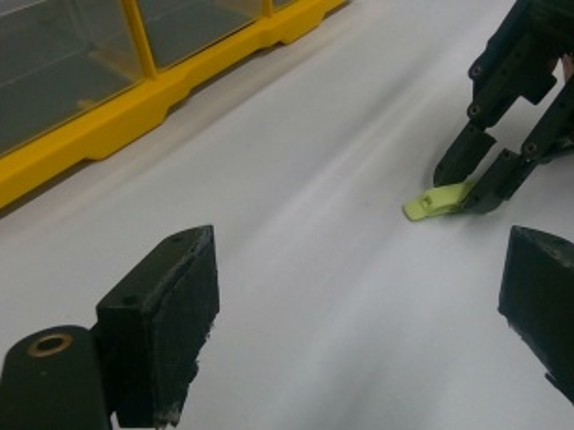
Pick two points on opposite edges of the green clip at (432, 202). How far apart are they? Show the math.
True size: about 3.7 cm
Edge pixels: (404, 210), (465, 194)
Size in the image = sqrt((465 - 404)^2 + (210 - 194)^2) = 63 px
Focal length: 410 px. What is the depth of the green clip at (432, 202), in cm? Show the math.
Depth = focal length * true size / size in the image = 410 * 3.7 / 63 = 24.1 cm
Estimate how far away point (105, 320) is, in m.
0.065
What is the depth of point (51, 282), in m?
0.203
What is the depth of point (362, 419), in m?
0.169
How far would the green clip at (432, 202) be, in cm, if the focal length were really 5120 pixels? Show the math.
Depth = focal length * true size / size in the image = 5120 * 3.7 / 63 = 300.7 cm
